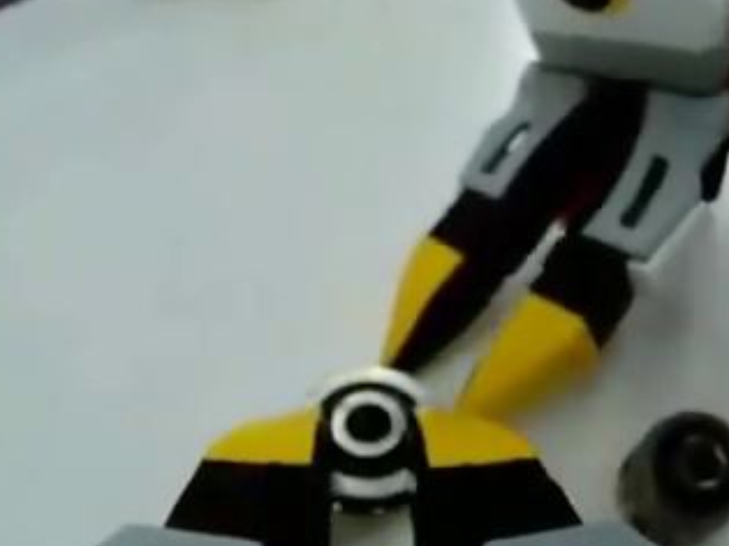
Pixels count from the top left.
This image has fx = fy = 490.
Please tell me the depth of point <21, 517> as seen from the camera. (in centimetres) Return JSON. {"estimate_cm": 11.7}
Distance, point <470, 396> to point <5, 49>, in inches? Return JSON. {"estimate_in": 26.6}
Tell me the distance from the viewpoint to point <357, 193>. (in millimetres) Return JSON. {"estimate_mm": 235}
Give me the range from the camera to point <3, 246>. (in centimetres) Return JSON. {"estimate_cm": 20.7}
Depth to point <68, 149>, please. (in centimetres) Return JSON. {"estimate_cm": 27.5}
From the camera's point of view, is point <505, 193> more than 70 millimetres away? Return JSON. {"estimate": true}
